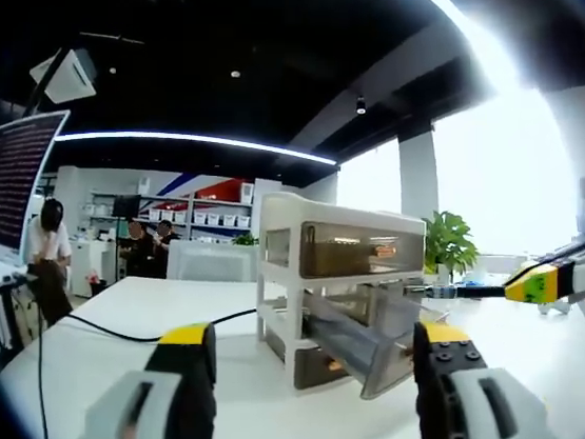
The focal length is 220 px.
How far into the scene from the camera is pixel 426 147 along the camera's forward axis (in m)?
2.388

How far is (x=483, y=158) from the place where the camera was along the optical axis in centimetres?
164.6

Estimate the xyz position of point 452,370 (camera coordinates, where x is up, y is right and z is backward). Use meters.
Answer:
(-0.057, 0.061, -0.053)

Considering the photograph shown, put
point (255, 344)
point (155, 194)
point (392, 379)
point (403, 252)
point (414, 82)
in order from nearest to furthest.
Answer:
point (392, 379)
point (403, 252)
point (255, 344)
point (414, 82)
point (155, 194)

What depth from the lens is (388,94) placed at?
220.2cm

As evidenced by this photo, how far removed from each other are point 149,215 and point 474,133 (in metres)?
5.984

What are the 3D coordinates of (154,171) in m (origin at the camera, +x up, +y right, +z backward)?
(1.197, -3.307, -4.487)

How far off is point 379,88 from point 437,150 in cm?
103.7

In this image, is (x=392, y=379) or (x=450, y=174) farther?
(x=450, y=174)

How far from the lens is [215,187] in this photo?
5108 millimetres

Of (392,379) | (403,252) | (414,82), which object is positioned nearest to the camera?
(392,379)

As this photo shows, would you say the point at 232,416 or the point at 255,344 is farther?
the point at 255,344

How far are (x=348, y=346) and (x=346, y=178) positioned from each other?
426.9 centimetres

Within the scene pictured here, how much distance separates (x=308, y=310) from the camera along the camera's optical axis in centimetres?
22.5

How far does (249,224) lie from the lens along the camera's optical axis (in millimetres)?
5244

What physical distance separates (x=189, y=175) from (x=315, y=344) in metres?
5.454

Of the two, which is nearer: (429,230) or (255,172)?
(429,230)

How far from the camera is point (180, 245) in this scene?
933 mm

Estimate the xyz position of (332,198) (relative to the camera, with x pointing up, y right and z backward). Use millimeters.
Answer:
(448, 843, -4629)

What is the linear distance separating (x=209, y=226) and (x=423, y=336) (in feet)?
16.836

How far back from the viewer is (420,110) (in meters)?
2.362

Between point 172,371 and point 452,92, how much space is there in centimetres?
304.6

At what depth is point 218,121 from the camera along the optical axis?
3.392 meters
